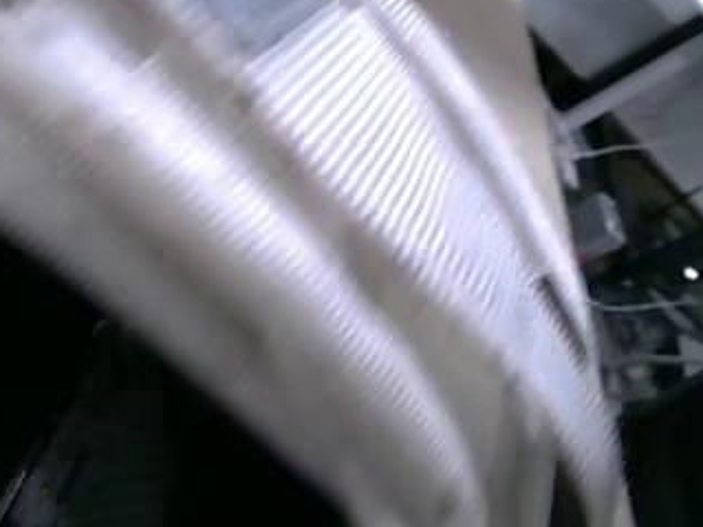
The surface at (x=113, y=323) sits 2.8 inches from the camera.
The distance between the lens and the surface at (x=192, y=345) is 2.7 inches.
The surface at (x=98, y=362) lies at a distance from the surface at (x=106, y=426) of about 0.2 inches.
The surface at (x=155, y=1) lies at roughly 2.6 inches from the camera.
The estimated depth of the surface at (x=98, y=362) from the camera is 2.7 inches.
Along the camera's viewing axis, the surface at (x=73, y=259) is 2.5 inches out.
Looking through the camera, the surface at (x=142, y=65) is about 2.5 inches away.
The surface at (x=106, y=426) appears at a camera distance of 2.7 inches.
